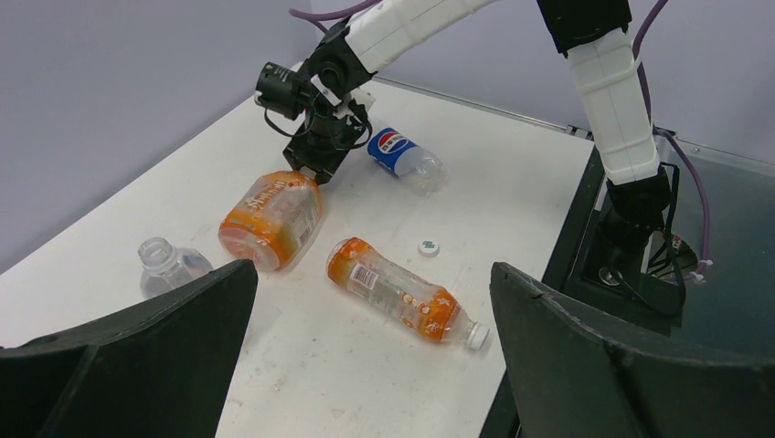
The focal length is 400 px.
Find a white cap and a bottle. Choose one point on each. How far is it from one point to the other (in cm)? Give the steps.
White cap: at (477, 337), depth ≈ 45.8 cm
Bottle: at (412, 300), depth ≈ 47.1 cm
Gap in the image plane ≈ 8.5 cm
Depth gap = 47.1 − 45.8 = 1.3 cm
Distance = √(gap in the image plane² + depth gap²) = √(8.5² + 1.3²) = 8.6 cm
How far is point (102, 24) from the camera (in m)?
0.59
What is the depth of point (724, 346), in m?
0.47
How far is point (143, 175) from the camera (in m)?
0.72
